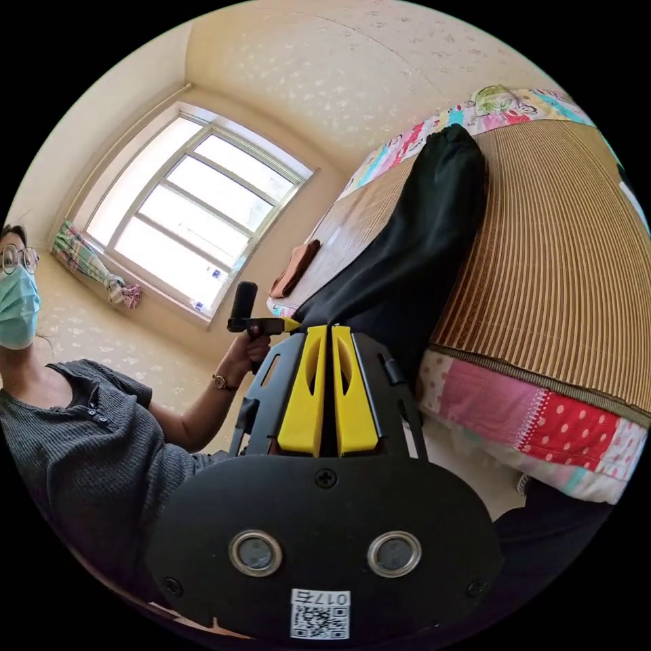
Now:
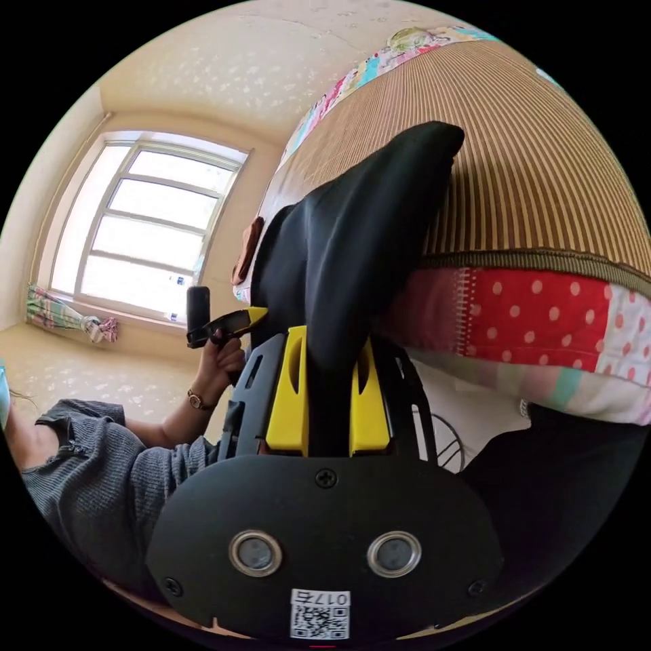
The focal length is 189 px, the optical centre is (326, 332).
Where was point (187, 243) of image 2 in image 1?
[233, 240]
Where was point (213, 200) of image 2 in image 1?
[269, 206]
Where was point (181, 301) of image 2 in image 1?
[211, 293]
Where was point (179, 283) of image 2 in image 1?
[214, 275]
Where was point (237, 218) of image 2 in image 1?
[287, 232]
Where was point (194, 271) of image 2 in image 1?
[233, 269]
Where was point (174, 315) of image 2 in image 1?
[200, 305]
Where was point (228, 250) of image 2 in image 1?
[271, 260]
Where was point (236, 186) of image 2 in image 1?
[294, 200]
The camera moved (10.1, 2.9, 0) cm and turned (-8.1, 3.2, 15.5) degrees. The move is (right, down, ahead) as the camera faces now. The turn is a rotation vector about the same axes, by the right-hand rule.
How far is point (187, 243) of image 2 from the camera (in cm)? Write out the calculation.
Match in image 1: (233, 240)
Lens distortion: too large to triangulate
Depth by eye: about 135.2 cm
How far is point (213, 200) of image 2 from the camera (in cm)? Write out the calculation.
Match in image 1: (269, 206)
Lens distortion: too large to triangulate
Depth by eye: about 138.3 cm
